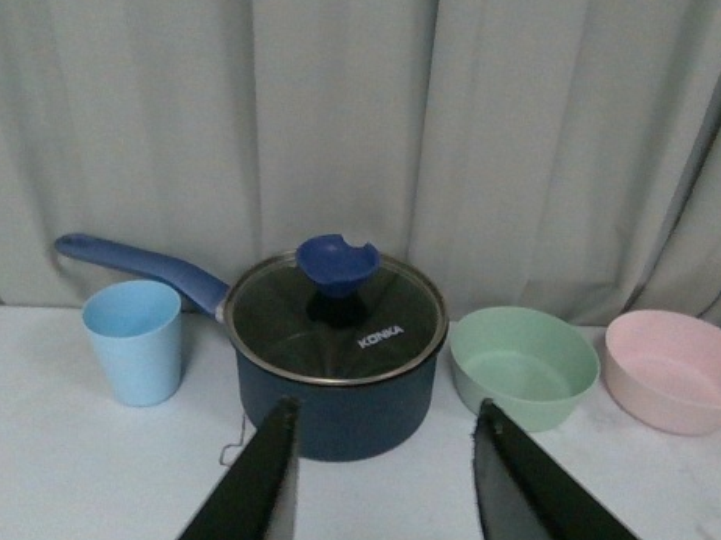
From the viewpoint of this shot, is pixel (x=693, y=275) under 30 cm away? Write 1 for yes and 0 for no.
0
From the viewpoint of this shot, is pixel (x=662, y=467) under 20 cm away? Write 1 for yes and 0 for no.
0
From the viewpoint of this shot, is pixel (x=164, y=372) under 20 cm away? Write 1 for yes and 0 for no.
0
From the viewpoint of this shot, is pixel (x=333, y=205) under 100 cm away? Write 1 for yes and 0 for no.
1
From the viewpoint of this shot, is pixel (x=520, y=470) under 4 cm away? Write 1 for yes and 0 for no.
0
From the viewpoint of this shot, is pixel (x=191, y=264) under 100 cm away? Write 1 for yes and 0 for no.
1
